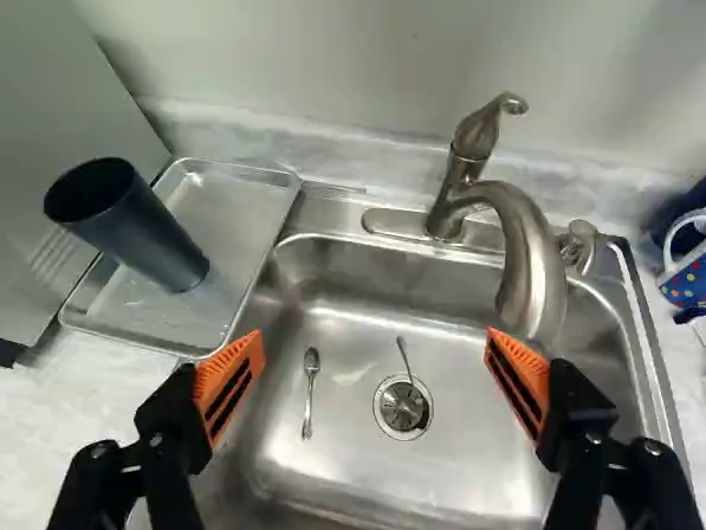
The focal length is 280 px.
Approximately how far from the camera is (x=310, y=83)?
416 millimetres

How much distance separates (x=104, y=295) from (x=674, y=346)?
80.0 centimetres

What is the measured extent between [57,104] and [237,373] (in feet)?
1.35

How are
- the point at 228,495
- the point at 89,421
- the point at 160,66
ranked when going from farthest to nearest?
the point at 160,66 → the point at 228,495 → the point at 89,421

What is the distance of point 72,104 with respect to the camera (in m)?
0.35

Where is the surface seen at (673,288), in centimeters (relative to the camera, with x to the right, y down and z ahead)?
(46.1, 3.3, 36.7)

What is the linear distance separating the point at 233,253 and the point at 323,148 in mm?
222

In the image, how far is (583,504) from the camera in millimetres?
77

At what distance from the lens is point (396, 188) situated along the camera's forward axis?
0.50 m

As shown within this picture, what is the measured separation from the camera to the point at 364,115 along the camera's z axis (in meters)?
0.44

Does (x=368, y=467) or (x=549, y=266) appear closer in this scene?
(x=549, y=266)

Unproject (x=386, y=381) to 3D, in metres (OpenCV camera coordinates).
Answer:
(0.065, 0.227, 0.544)

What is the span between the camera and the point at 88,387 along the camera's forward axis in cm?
35.7

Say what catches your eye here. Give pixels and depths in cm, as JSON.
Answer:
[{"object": "sink", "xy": [348, 467], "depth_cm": 47.6}, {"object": "metal tray", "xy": [237, 188], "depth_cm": 51.6}, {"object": "dark cup", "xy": [130, 225], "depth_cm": 30.1}, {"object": "faucet", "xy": [532, 253], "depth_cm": 19.9}, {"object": "spoon", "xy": [309, 389], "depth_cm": 53.6}]

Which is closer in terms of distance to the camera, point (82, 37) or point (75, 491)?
point (75, 491)

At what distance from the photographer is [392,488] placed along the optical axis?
45.8 cm

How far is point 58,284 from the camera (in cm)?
37.5

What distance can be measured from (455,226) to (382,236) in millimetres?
114
